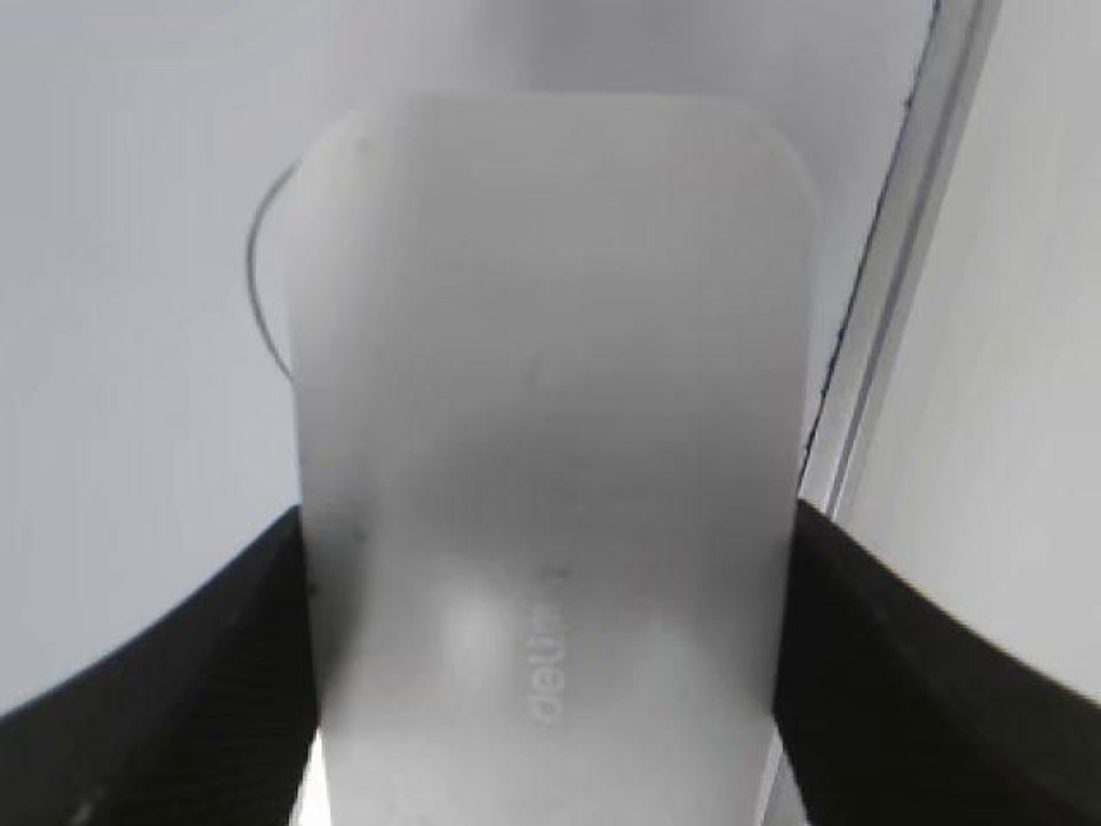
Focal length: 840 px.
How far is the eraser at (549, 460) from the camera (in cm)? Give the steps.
Real span: about 6.0 cm
Endpoints: (300, 460), (795, 460)
Span in the image = 795 - 300 = 495 px
Distance = focal length * real span / span in the image = 840 * 6.0 / 495 = 10.2 cm
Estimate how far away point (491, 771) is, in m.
0.11
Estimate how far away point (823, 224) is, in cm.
24.3
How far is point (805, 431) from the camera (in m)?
0.25
